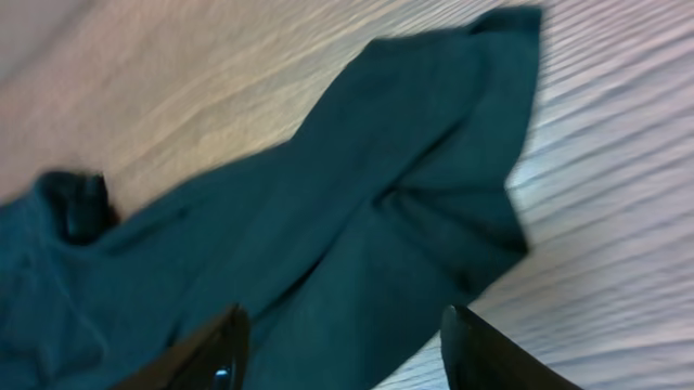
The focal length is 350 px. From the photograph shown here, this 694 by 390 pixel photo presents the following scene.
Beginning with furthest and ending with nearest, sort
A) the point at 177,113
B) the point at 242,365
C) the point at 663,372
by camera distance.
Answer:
the point at 177,113 > the point at 663,372 > the point at 242,365

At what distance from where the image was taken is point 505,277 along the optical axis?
0.596ft

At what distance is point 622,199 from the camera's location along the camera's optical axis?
16.6 cm

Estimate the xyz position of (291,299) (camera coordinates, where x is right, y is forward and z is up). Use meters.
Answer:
(-0.033, 0.223, -0.067)

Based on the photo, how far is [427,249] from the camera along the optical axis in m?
0.20

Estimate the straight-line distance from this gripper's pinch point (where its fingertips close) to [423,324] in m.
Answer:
0.12

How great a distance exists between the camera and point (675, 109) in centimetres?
16.1

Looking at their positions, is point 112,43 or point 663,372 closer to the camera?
point 663,372

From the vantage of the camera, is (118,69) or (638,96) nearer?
(638,96)

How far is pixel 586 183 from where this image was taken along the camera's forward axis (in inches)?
6.76

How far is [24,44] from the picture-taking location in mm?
330

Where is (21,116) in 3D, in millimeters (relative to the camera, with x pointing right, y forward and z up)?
(-312, 337, 75)

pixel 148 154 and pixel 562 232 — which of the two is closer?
pixel 562 232

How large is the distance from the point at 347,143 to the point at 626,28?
0.15m

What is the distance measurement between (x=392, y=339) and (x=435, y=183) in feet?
0.30

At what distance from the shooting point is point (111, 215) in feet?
0.94

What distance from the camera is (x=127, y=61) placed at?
0.952 ft

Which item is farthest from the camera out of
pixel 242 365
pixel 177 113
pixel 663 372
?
pixel 177 113

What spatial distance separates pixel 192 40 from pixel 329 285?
0.21 meters

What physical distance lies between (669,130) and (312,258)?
0.630ft

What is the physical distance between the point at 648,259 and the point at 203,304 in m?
0.26

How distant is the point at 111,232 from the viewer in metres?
0.28

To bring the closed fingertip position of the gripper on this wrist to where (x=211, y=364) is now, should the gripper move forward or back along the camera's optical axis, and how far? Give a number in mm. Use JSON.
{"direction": "back", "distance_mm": 24}

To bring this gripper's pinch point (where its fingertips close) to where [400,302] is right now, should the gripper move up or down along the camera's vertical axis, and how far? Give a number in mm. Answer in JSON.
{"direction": "down", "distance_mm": 27}

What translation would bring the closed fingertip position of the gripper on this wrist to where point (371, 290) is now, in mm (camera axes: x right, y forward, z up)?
(16, 108, -21)

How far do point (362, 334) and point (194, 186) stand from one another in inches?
6.13

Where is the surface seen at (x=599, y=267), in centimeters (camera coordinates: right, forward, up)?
(12.3, 16.8, -3.5)
